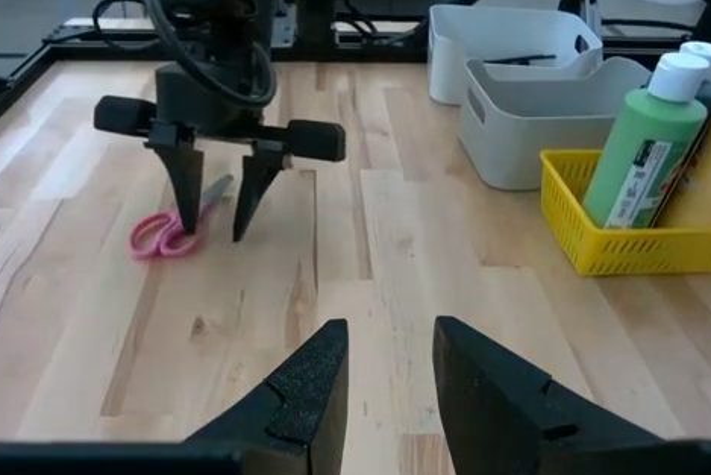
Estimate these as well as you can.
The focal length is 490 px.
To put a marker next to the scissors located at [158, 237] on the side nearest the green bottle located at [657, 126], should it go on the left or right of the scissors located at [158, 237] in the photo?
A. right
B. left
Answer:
A
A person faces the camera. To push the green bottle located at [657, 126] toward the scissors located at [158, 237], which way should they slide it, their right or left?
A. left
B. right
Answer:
B
